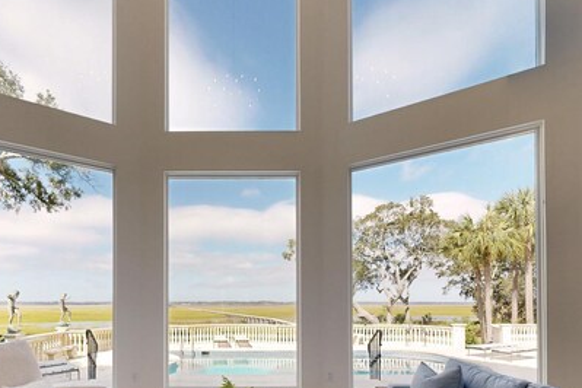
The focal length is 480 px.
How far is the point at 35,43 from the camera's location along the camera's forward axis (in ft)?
15.4

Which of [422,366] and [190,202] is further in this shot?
[190,202]

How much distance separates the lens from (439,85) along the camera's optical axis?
4.92m

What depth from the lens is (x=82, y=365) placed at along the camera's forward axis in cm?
471

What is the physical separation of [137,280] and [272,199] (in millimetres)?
1725

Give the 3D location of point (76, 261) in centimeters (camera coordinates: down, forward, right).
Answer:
(70, 474, -223)

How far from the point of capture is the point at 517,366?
14.2ft

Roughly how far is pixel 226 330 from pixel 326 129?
2483mm

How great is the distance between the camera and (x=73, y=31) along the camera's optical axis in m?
4.96

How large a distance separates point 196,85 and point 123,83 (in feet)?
2.66

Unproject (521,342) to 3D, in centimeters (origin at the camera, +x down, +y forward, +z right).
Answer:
(127, 432, 193)

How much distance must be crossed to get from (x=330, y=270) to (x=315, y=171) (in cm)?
109

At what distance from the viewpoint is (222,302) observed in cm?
527

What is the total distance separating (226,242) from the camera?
5.34 metres

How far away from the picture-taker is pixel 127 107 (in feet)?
17.0

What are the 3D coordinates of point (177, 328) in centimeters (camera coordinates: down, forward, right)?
(149, 514, -126)

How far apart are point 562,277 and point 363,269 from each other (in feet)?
5.78

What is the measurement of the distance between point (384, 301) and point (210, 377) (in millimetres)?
2039

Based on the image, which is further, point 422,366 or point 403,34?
point 403,34

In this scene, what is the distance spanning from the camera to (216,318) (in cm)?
524
